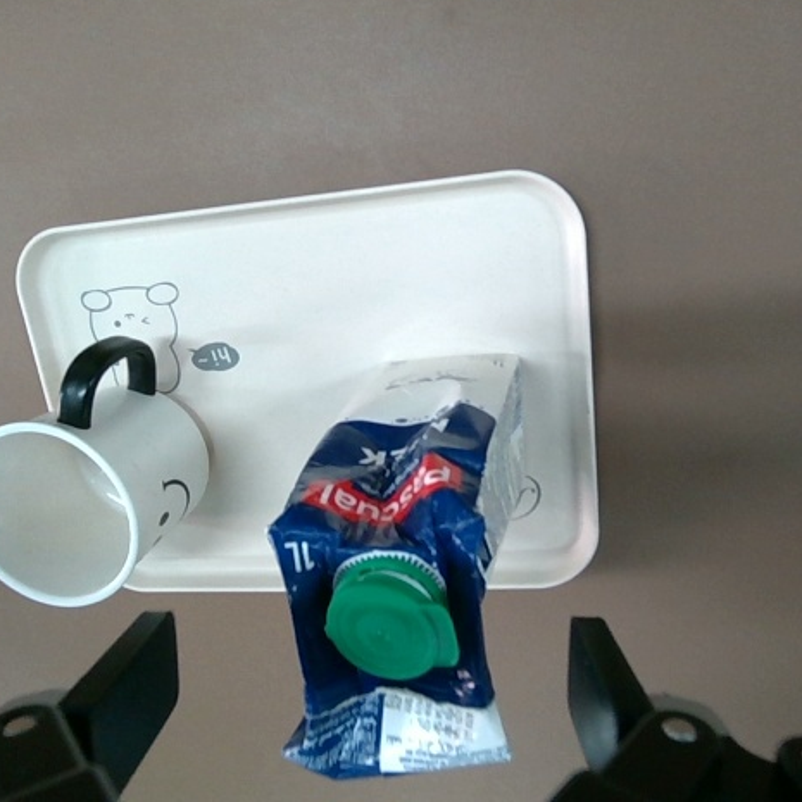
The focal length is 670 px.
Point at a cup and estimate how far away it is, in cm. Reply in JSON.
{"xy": [68, 495], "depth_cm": 37.7}
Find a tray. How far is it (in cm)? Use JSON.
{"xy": [268, 302], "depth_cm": 35.7}
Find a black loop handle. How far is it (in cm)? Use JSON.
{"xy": [102, 354], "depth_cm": 31.7}
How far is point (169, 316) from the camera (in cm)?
36.7
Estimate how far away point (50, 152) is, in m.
0.355
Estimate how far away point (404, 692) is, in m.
0.175
